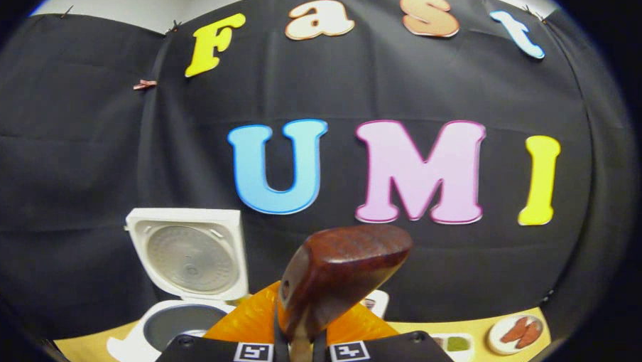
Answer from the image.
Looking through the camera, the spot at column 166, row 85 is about 0.738 m away.
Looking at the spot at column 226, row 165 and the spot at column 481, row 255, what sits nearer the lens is the spot at column 481, row 255.
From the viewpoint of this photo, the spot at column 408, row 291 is 0.591 m away.
